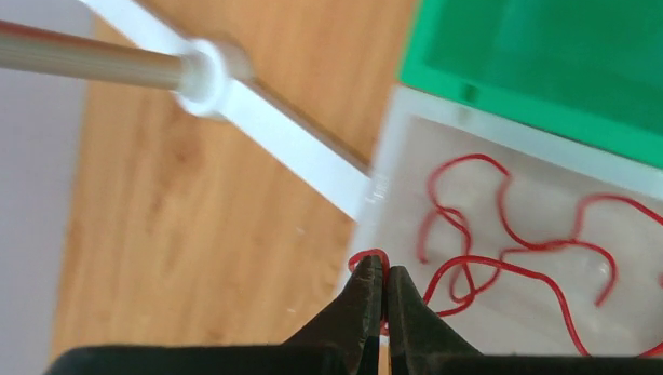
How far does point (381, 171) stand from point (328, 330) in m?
0.14

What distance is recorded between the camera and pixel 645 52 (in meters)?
0.21

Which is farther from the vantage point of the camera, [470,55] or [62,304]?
[62,304]

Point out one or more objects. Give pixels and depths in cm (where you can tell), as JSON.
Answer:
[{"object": "white bin", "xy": [571, 161], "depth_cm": 16.8}, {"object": "red cable", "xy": [484, 260]}]

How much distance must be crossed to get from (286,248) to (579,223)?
0.21 m

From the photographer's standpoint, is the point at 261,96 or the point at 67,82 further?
the point at 67,82

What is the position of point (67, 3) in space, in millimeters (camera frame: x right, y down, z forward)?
(-234, -164, 456)

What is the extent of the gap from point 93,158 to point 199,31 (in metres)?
0.20

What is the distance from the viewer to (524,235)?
0.833 feet

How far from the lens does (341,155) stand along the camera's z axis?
305 mm

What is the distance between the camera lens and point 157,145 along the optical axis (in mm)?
441

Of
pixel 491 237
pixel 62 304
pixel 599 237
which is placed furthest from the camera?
pixel 62 304

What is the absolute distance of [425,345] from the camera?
0.08 metres

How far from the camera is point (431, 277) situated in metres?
0.29

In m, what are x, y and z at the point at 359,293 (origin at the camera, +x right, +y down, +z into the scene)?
(0.007, 0.025, 0.110)

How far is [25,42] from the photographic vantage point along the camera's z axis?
26.0cm

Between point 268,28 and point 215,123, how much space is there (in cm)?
9.0

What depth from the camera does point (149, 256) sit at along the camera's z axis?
0.46m
